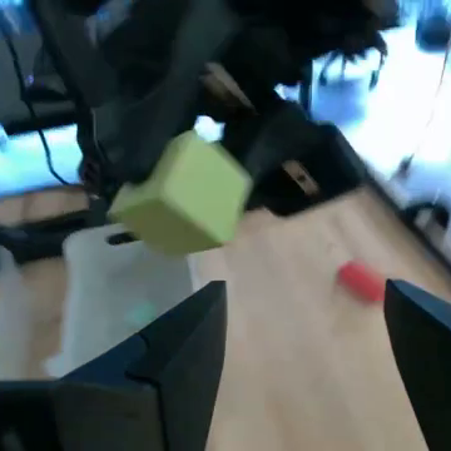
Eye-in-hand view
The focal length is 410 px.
Prompt: How far off is the yellow-green block from the fingertips in each gripper direction?
Response: Reaching the yellow-green block means the fingers travel 39 millimetres to the left, 16 millimetres up and 24 millimetres forward.

